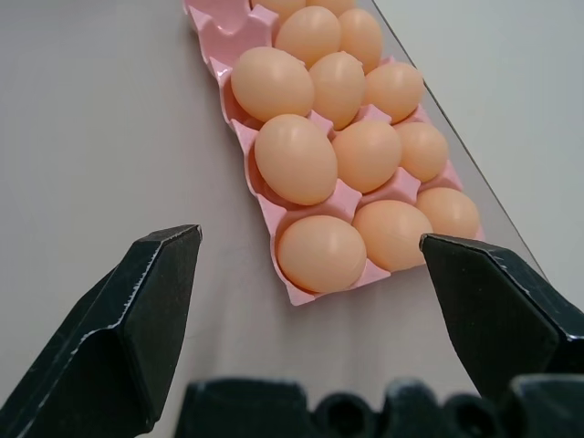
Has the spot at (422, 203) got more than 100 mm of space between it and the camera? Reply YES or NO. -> YES
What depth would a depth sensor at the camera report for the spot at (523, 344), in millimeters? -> 64 mm
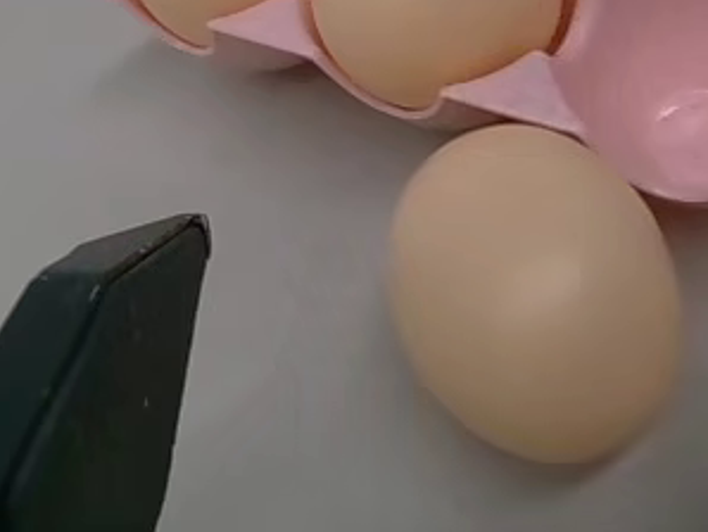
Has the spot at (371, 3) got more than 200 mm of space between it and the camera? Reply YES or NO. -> NO
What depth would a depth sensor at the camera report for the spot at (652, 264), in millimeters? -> 118 mm
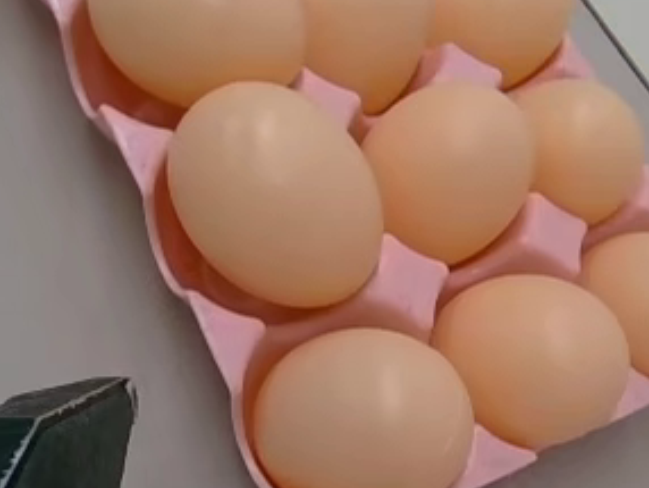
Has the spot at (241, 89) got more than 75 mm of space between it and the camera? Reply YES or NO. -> YES
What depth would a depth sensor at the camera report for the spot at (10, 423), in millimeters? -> 72 mm
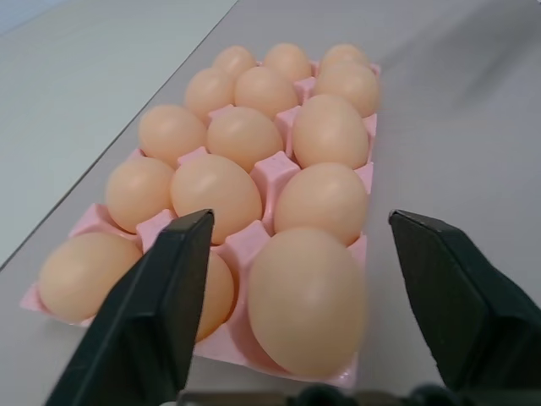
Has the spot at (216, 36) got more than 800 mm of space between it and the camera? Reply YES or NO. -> NO
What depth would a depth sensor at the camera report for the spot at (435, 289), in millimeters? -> 77 mm
